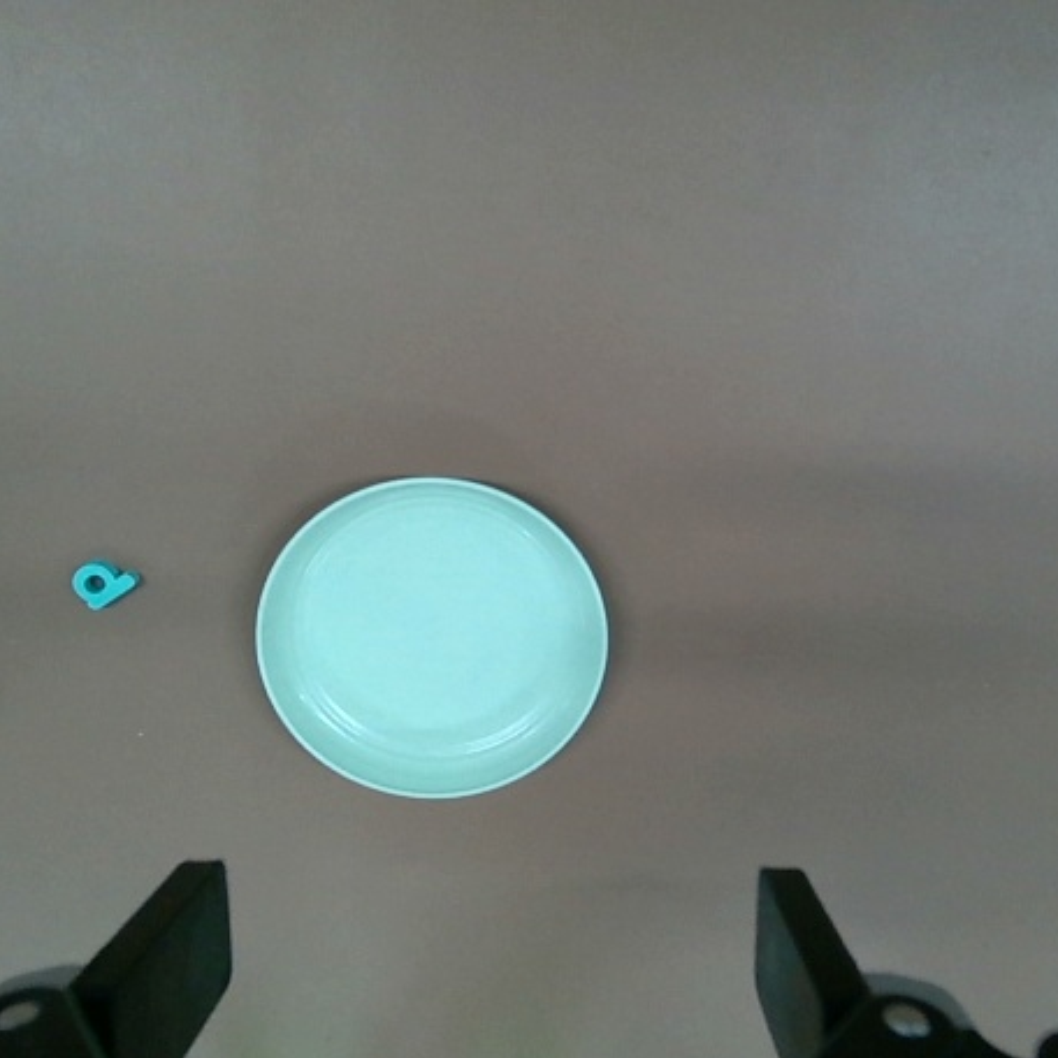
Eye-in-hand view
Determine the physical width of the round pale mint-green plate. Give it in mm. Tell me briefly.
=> Roughly 197 mm.
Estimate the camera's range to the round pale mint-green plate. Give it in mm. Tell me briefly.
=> Somewhere near 528 mm.
